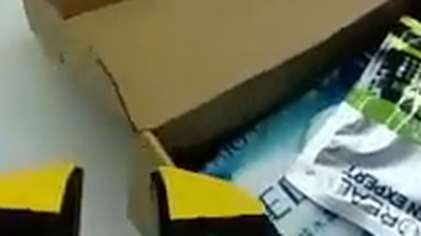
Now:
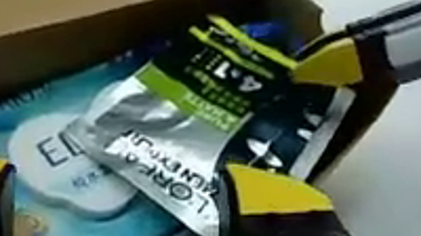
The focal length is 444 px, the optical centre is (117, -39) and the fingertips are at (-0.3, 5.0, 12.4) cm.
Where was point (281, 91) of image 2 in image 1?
out of view
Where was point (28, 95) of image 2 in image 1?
[241, 141]
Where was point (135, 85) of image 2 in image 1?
[348, 112]
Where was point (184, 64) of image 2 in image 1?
[390, 80]
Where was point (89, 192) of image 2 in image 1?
out of view
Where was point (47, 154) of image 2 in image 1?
[270, 207]
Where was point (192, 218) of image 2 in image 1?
out of view
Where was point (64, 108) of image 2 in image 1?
[279, 149]
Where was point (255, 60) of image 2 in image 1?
out of view
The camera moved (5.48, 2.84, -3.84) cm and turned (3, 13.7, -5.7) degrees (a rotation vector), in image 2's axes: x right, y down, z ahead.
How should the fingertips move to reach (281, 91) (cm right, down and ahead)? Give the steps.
In image 1: out of view, so can't triangulate
Depth by eye ~ 27.6 cm
Right of the camera ~ 11.0 cm
Down from the camera ~ 8.7 cm
From the fingertips = (right, down, depth) - fingertips = (11.0, 8.7, 27.6) - (-0.3, 5.0, 12.4) = (11.3, 3.7, 15.2) cm
Would the fingertips close on that exact spot? no
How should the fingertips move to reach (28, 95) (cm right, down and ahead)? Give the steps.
In image 1: (241, 141)
Lens distortion: too large to triangulate
Depth by eye ~ 25.1 cm
Right of the camera ~ -5.3 cm
Down from the camera ~ 7.9 cm
From the fingertips = (right, down, depth) - fingertips = (-5.3, 7.9, 25.1) - (-0.3, 5.0, 12.4) = (-5.0, 2.9, 12.7) cm
Would the fingertips close on that exact spot? no
